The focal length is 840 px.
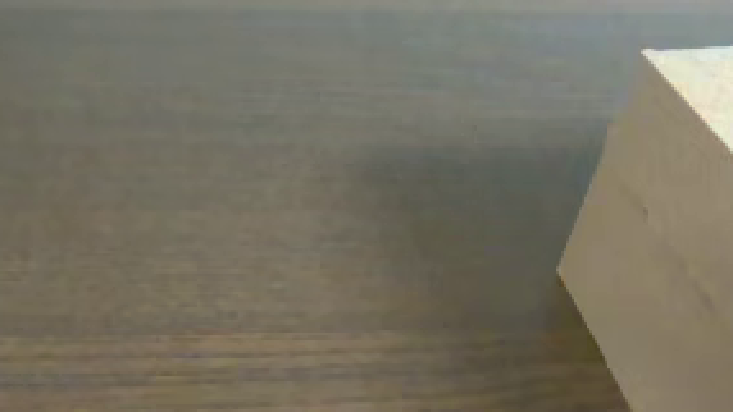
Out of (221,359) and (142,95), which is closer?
(221,359)

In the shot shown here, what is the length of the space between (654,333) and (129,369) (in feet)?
0.57

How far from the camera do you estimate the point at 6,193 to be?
341mm

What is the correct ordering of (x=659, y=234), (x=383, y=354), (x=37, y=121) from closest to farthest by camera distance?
(x=659, y=234), (x=383, y=354), (x=37, y=121)

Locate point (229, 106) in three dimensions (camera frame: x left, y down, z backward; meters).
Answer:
(0.068, -0.049, -0.405)

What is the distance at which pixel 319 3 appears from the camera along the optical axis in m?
0.49

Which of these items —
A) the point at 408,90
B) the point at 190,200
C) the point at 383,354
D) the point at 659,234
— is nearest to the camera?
the point at 659,234

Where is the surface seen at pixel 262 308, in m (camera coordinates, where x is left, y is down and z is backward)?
(0.040, 0.038, -0.309)

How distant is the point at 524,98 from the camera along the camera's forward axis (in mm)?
434

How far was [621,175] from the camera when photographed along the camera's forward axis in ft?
0.95

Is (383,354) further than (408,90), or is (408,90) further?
(408,90)

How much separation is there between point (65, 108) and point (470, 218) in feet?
0.65

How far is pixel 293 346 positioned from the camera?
0.975 feet

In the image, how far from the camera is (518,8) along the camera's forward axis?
505 millimetres

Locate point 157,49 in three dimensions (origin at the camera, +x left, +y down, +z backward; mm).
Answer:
(113, -84, -438)

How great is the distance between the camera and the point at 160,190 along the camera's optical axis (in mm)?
352

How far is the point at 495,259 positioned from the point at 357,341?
72mm

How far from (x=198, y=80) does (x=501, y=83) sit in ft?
0.51

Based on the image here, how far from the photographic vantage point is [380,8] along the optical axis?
1.613 ft

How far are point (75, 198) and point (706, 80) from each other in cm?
24.0

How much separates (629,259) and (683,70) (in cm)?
6.4

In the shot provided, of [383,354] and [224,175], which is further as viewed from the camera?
[224,175]

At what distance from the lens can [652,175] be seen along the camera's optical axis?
0.901ft
